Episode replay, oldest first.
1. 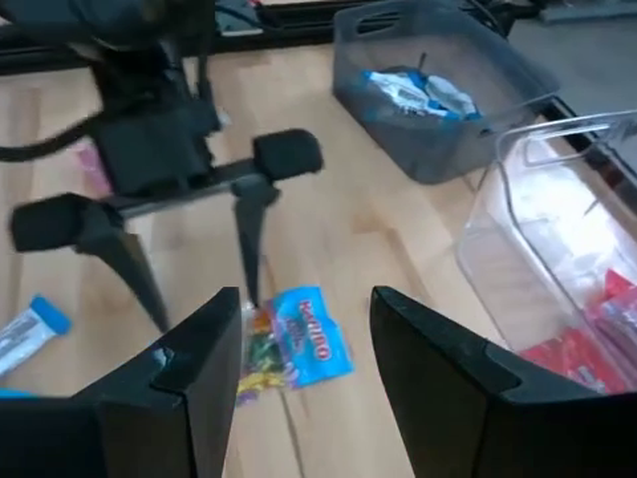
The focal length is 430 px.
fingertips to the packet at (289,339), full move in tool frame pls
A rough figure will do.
2 millimetres to the left, 118 millimetres down and 164 millimetres forward, relative to the hand.

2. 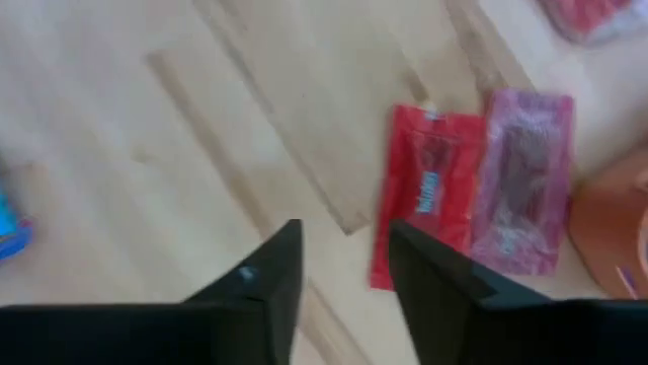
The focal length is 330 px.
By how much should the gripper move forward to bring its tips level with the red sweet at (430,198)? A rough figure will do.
86 millimetres.

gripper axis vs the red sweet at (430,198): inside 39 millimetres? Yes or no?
no

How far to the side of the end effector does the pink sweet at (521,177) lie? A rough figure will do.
110 millimetres to the right.

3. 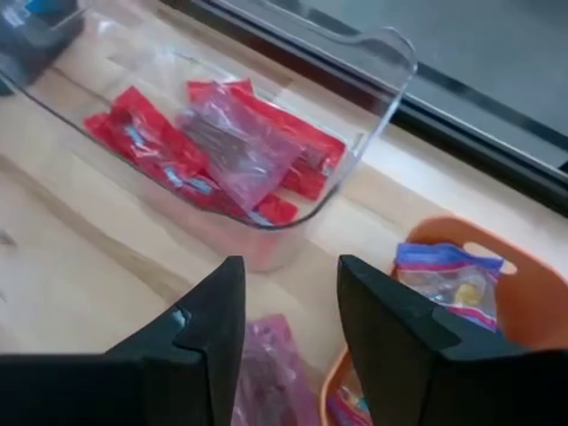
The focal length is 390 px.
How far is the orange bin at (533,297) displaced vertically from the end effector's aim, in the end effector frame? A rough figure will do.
Move 77 millimetres down.

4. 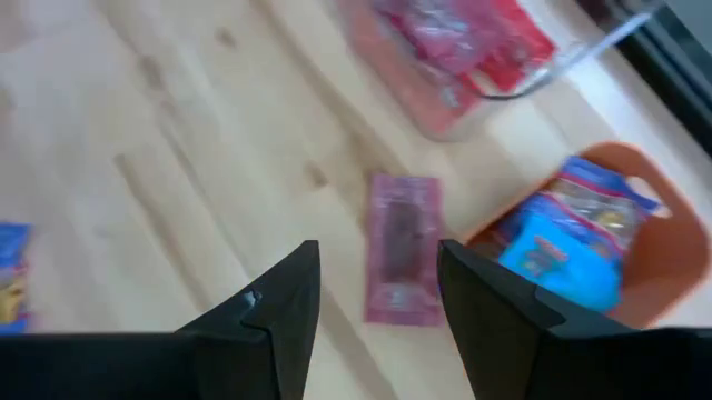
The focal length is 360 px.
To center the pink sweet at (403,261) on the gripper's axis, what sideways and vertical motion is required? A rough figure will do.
Roughly 25 millimetres to the right and 83 millimetres down.

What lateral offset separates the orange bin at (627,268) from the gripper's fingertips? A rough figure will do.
My estimate is 187 millimetres to the right.

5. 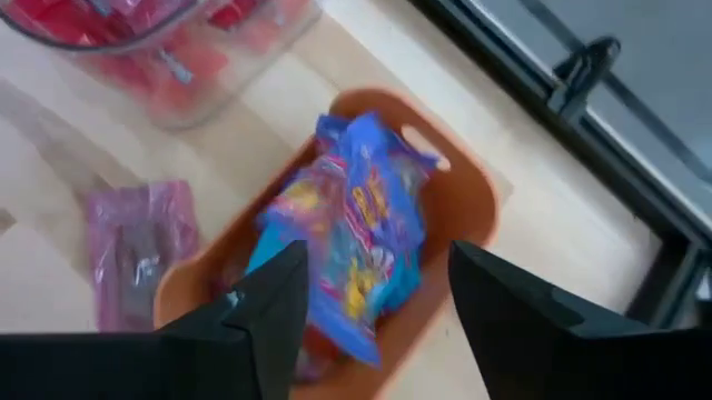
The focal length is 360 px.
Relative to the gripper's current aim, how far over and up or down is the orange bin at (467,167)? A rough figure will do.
Shift 48 millimetres to the right and 5 millimetres up.

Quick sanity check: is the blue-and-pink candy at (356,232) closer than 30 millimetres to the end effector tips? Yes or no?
no

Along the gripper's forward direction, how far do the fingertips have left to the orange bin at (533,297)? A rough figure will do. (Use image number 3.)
That'd be 107 millimetres.

